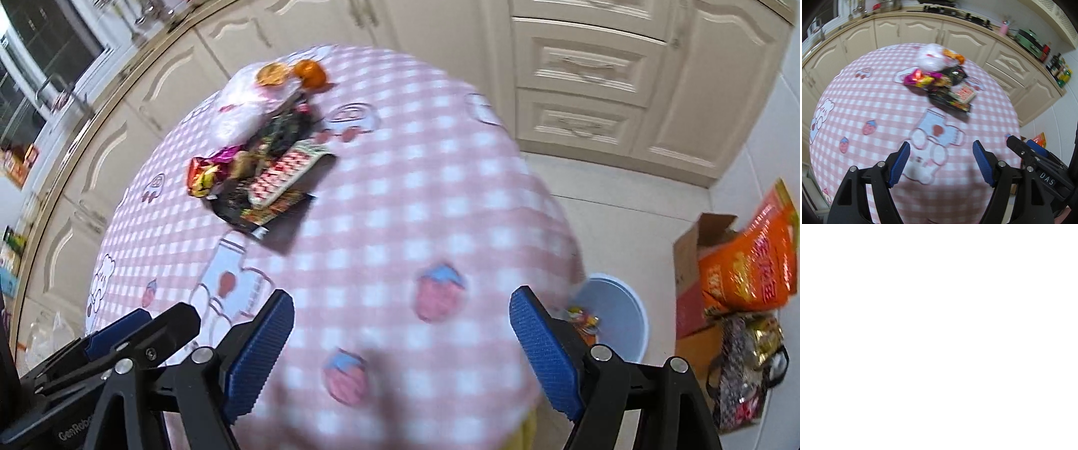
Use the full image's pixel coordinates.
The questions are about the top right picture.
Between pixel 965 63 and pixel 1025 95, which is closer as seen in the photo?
pixel 965 63

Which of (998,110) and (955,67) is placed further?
(955,67)

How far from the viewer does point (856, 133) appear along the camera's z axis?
144 millimetres

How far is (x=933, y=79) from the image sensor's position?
0.644ft

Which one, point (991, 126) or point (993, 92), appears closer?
point (991, 126)

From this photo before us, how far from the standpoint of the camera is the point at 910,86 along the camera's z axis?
0.21 metres

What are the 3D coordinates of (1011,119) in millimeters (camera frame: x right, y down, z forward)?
(172, 11, 219)

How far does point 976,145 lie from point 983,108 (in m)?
0.13

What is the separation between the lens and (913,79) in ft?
0.62

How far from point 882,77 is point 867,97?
6.4cm

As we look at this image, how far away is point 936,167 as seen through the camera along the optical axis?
14.7cm

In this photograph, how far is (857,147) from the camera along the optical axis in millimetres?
133

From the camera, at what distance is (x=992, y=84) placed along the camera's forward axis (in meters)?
0.27

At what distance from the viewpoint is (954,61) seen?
0.810 feet

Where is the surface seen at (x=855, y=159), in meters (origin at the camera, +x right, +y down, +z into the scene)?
(-0.141, 0.074, 0.122)

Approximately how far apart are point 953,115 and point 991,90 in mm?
143

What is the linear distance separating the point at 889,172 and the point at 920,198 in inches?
3.67
